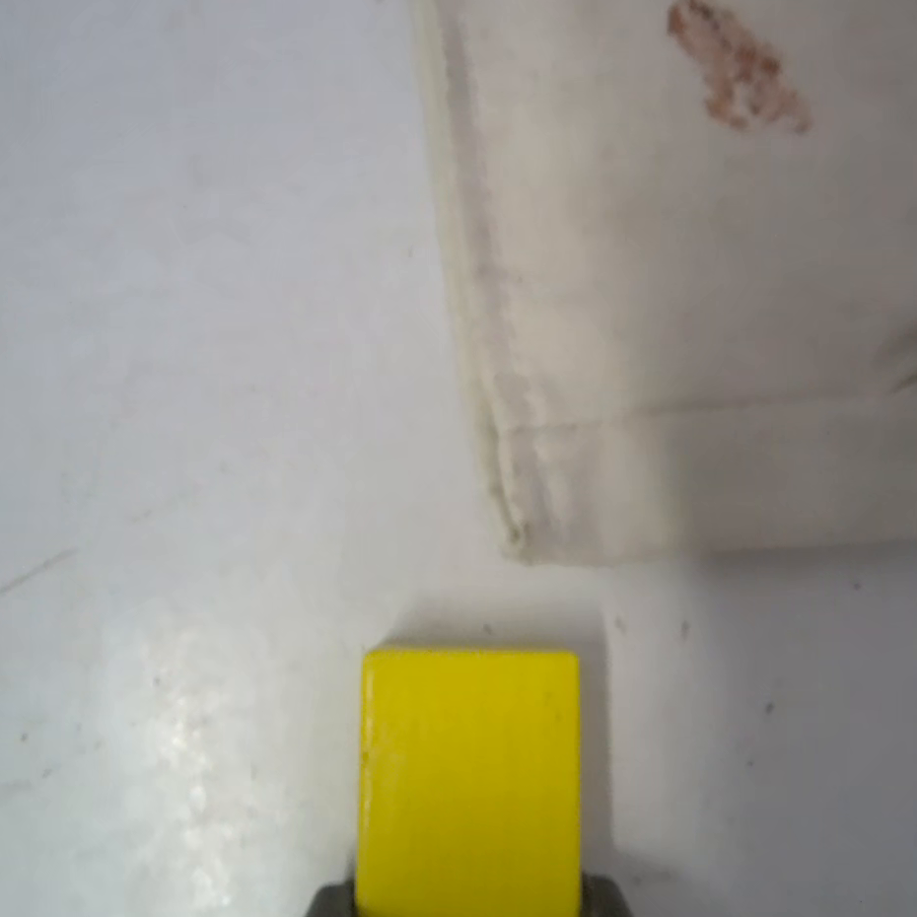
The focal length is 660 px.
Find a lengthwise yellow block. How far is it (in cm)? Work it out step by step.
Pixel: (467, 887)
Endpoints: (356, 899), (580, 899)
Apparent size = 580 - 356 = 224 px
Real size ~ 2.9 cm
Depth = focal length * real size / apparent size = 660 * 2.9 / 224 = 8.5 cm
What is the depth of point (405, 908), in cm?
8.4
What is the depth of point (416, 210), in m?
0.104
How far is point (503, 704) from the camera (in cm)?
8.7
